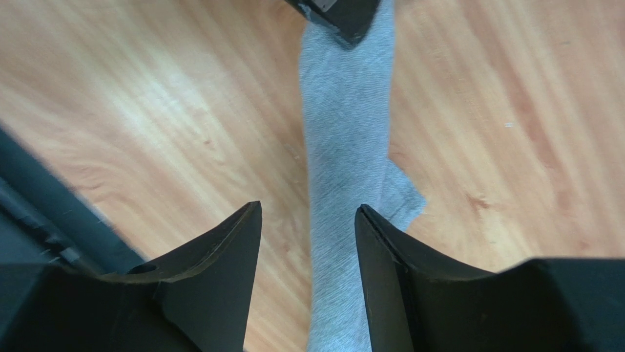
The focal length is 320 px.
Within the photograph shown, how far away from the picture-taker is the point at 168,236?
0.203m

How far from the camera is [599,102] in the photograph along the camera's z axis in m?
0.227

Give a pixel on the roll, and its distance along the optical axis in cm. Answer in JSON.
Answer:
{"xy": [345, 146], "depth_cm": 17.2}

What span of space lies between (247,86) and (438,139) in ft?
0.432

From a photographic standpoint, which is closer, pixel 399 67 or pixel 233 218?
pixel 233 218

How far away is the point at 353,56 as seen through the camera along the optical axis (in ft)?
0.605

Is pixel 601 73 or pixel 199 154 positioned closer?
pixel 199 154

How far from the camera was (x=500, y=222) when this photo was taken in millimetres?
239

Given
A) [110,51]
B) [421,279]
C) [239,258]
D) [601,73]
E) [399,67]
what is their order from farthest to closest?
[601,73], [399,67], [110,51], [239,258], [421,279]

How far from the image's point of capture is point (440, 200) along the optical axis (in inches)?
8.92

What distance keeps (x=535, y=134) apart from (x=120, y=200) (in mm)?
286

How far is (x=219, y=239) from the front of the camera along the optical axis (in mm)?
98

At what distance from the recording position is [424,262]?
0.079 meters

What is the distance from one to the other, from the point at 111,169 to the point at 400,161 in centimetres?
18.3

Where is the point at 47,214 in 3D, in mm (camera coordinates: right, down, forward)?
(-162, 24, 193)

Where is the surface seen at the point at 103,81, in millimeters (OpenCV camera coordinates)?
(-116, -53, 177)

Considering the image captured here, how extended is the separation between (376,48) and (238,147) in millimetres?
104

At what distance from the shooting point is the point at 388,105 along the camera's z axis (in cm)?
19.9
